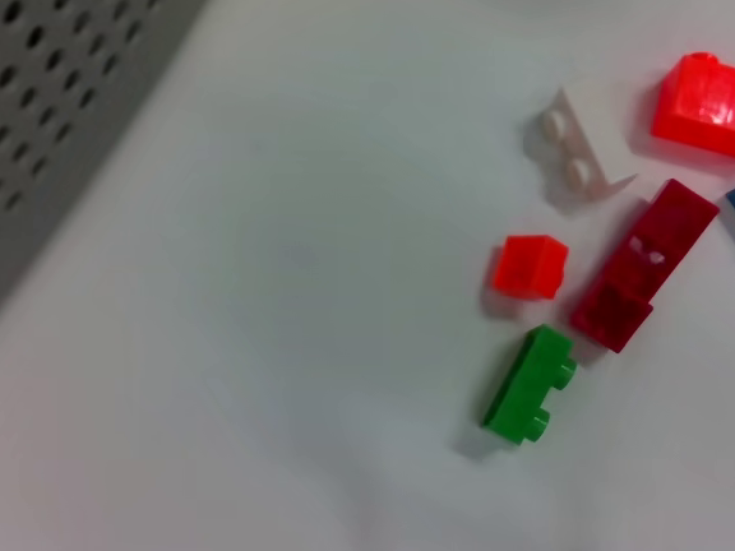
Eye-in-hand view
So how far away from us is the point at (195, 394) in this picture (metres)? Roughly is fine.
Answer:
approximately 0.22 metres
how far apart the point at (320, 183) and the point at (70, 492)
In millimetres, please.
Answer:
approximately 111 millimetres
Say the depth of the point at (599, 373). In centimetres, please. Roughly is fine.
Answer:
approximately 22 centimetres
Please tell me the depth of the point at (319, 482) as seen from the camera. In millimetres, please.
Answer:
approximately 213 millimetres
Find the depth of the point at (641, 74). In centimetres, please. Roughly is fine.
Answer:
approximately 23 centimetres
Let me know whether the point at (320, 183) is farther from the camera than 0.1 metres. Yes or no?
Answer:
yes
